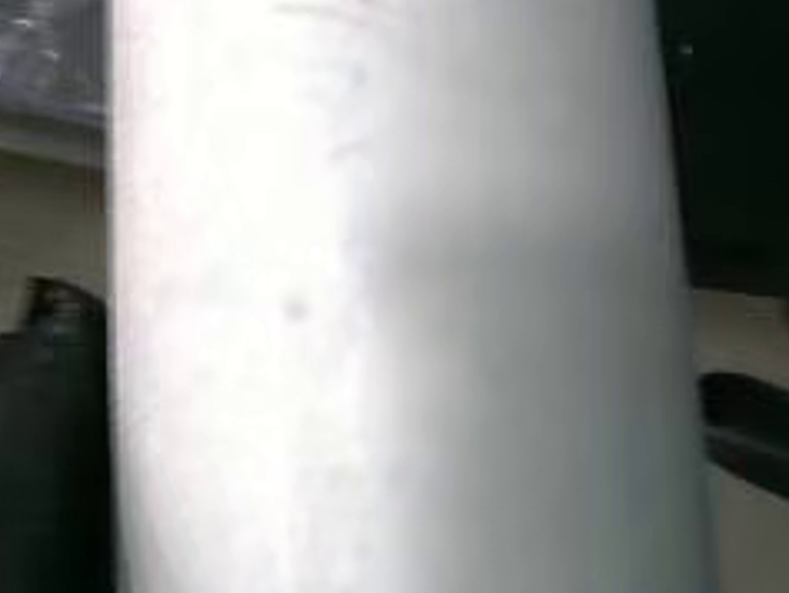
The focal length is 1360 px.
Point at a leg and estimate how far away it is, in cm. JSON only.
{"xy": [374, 221], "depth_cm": 8.2}
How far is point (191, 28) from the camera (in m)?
0.091
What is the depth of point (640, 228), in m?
0.088
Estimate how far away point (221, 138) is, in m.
0.087
